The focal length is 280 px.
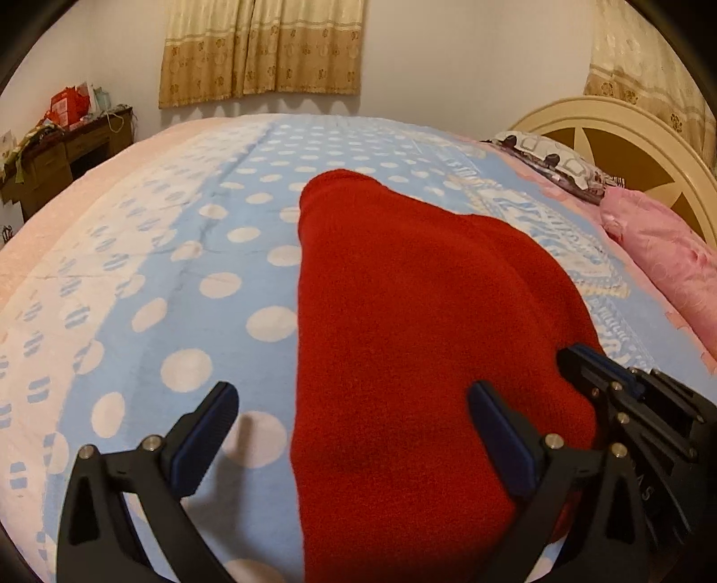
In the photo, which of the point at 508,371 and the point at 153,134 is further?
the point at 153,134

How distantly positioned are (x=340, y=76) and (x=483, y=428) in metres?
2.137

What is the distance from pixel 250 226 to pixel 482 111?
231.5 centimetres

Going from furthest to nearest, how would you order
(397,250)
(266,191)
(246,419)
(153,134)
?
(153,134) > (266,191) > (397,250) > (246,419)

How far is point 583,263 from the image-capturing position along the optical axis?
0.287 m

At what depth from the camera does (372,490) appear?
0.253ft

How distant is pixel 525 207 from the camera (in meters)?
0.396

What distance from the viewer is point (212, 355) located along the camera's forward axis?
0.472 feet

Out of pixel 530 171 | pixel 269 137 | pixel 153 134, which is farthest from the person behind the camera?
pixel 153 134

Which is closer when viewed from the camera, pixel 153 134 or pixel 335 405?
pixel 335 405

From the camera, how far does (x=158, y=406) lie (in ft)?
0.379

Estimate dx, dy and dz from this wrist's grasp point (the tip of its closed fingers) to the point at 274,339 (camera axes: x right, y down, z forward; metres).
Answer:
(-0.045, -0.015, 0.027)

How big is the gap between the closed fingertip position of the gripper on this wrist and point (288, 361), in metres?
0.039

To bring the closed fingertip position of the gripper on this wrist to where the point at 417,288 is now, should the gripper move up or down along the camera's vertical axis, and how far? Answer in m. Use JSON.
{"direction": "up", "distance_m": 0.043}

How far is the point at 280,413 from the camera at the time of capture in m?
0.125

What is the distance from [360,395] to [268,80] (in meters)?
2.113

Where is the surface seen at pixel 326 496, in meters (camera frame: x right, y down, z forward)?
(-0.008, 0.064, 0.076)

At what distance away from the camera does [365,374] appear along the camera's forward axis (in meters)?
0.099

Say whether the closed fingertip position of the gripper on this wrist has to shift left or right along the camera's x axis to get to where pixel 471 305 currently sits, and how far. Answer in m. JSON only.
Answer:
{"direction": "right", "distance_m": 0.059}

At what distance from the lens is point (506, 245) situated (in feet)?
0.592

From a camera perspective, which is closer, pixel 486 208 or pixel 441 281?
pixel 441 281

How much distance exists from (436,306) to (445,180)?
369 millimetres

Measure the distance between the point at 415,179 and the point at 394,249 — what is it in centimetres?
30.2

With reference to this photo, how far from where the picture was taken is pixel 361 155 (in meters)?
0.458

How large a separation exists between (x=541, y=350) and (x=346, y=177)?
0.642ft

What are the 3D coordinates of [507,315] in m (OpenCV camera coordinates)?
(0.080, 0.005, 0.123)

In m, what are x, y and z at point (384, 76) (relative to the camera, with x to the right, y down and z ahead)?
(0.251, -1.681, 1.488)
